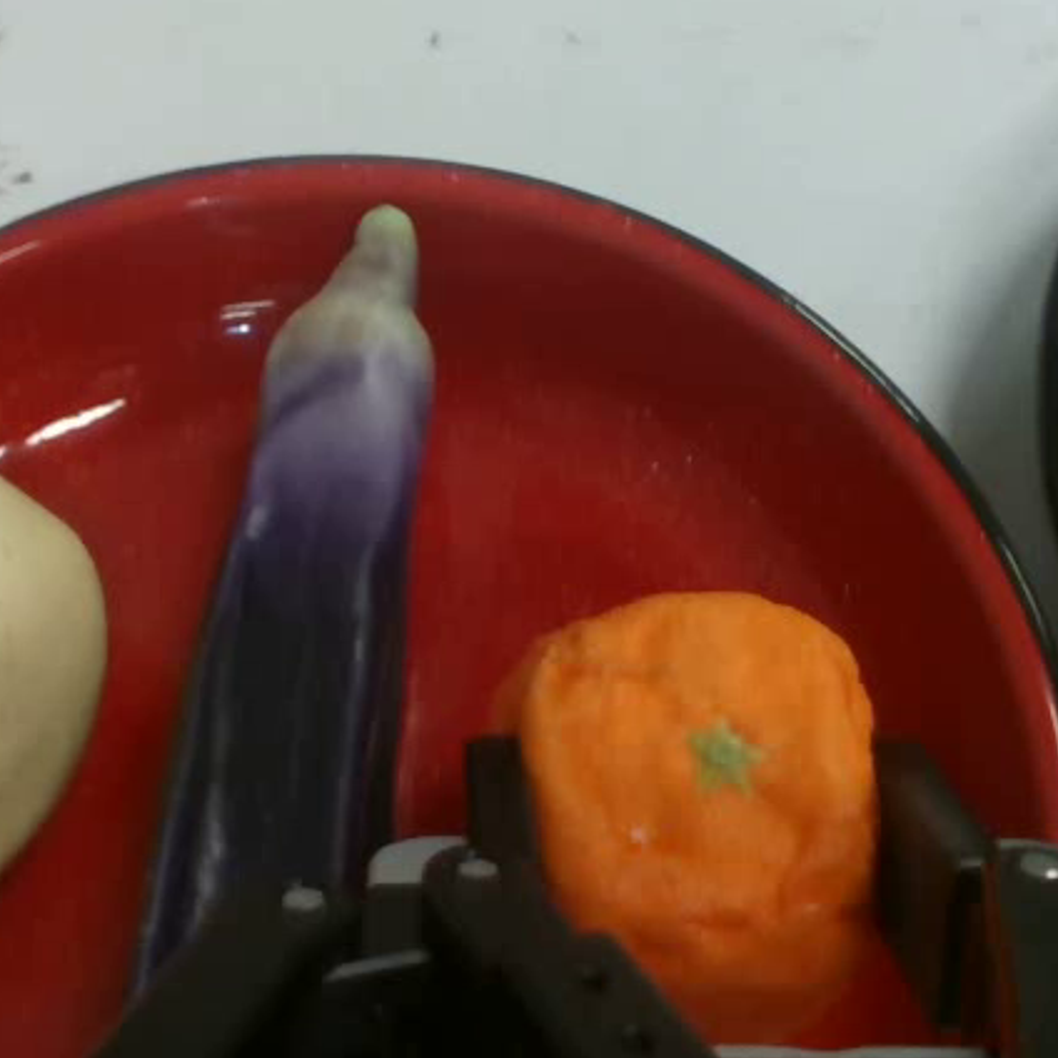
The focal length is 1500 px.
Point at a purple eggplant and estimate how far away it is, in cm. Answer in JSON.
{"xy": [278, 799], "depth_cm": 22.5}
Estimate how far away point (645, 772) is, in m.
0.167
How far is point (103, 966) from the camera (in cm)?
25.1
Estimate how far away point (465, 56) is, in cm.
32.8
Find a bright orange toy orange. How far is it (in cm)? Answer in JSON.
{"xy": [694, 729], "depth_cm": 16.9}
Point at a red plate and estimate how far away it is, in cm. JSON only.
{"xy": [655, 425], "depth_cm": 27.0}
